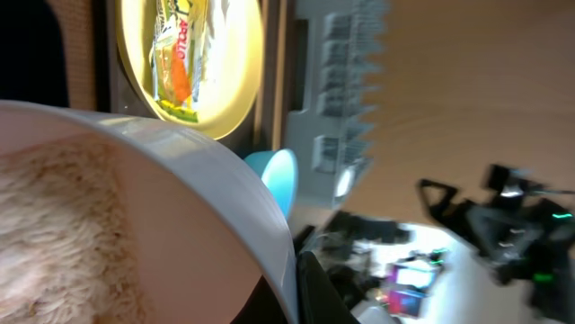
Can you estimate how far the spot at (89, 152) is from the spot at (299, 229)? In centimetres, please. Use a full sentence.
A straight line from the spot at (299, 229) to the spot at (89, 152) would be 59 cm long.
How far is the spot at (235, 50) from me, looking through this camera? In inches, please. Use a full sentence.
Along the camera's viewing axis, the spot at (235, 50) is 13 in out.
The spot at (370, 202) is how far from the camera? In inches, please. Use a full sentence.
Seen from the camera, the spot at (370, 202) lies at a depth of 40 in.
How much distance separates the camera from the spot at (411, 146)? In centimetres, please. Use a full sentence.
The distance between the lens and the spot at (411, 146) is 94 cm.
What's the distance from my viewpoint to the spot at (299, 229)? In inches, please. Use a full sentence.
The range from the camera to the spot at (299, 229) is 26 in.
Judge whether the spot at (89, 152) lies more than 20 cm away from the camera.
Nope.
